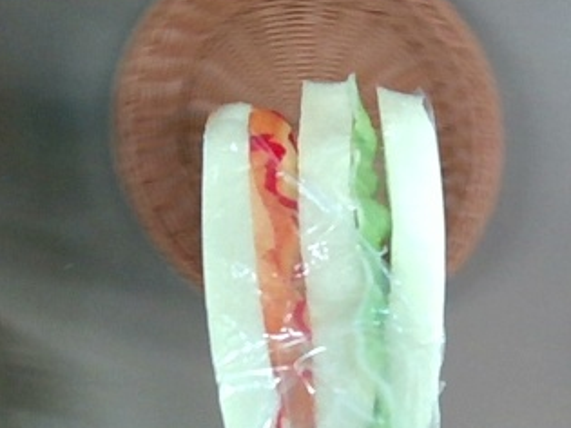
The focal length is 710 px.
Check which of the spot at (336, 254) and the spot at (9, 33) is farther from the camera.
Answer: The spot at (9, 33).
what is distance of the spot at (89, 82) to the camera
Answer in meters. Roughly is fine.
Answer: 0.62 m.
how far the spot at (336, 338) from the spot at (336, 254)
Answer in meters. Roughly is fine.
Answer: 0.02 m.
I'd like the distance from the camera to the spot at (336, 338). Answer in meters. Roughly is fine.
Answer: 0.13 m.
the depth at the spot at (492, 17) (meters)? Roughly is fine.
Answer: 0.52 m.
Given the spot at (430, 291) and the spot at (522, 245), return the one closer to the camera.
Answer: The spot at (430, 291).
